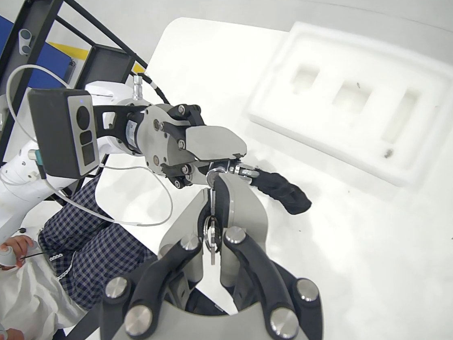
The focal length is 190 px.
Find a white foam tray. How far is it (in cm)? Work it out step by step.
Position in the image: (373, 104)
Endpoints: (329, 154), (379, 41)
Span in the image = √((379 − 329)² + (154 − 41)²) = 124 px
True span ≈ 21.4 cm
Distance = focal length × true span ÷ span in the image = 190 × 21.4 ÷ 124 = 32.8 cm
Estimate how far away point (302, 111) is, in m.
0.359
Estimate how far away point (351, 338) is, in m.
0.326
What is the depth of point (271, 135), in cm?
40.8
